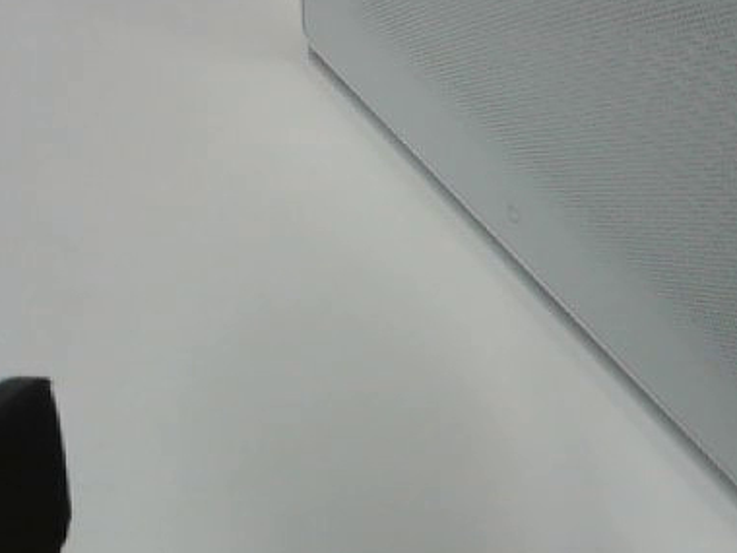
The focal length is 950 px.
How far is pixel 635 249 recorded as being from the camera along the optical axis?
0.356 metres

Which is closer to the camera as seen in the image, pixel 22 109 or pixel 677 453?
pixel 677 453

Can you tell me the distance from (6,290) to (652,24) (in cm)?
29.8

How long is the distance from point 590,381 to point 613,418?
1.9cm

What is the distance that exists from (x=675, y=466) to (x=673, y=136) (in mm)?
153

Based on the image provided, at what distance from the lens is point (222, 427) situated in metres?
0.402

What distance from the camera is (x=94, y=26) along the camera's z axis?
532mm

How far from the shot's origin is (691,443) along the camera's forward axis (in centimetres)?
40.0

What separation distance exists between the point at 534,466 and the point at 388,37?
0.201 m

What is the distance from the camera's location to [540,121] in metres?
0.367

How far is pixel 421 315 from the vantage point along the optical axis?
0.433 meters

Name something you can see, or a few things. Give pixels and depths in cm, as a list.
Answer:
- perforated white panel (670, 101): 30.2 cm

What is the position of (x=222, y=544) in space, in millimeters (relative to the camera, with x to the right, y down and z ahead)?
(-54, 99, 376)

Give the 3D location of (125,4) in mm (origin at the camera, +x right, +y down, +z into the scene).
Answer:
(-136, -153, 543)

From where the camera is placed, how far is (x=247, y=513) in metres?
0.383

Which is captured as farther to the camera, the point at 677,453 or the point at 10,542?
the point at 677,453

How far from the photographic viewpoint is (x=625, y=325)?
392 mm

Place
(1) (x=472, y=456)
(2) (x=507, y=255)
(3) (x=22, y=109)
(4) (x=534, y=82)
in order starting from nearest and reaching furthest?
(4) (x=534, y=82)
(1) (x=472, y=456)
(2) (x=507, y=255)
(3) (x=22, y=109)
